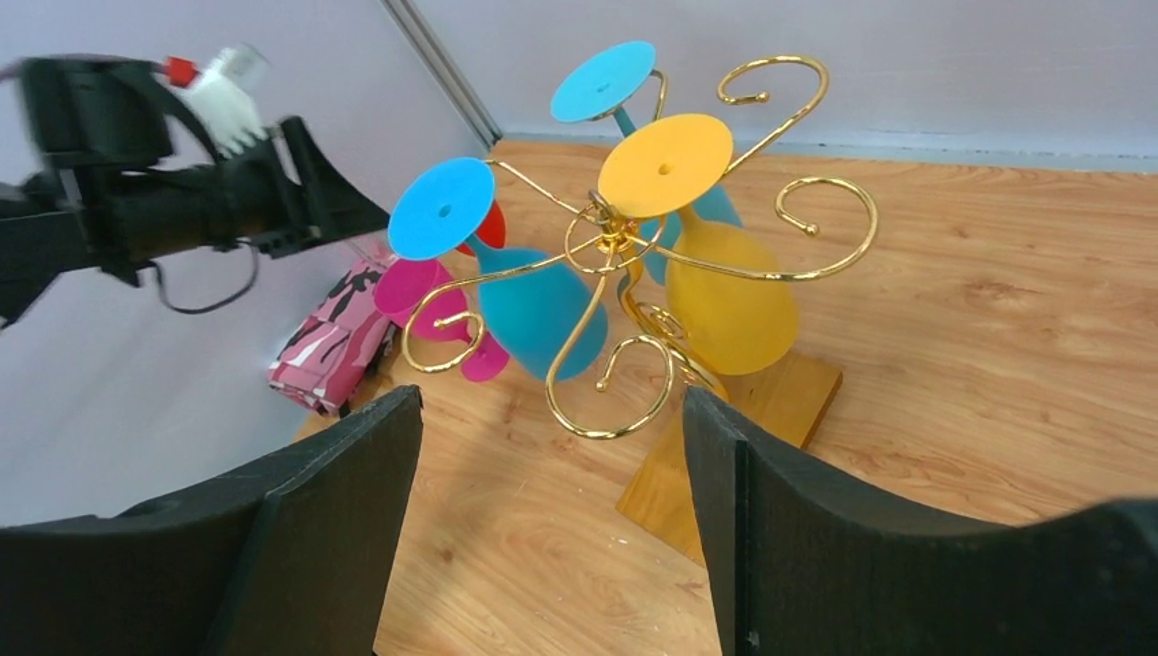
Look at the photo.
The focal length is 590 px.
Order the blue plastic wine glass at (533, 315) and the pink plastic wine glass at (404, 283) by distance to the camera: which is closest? blue plastic wine glass
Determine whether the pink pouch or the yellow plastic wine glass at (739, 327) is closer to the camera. yellow plastic wine glass
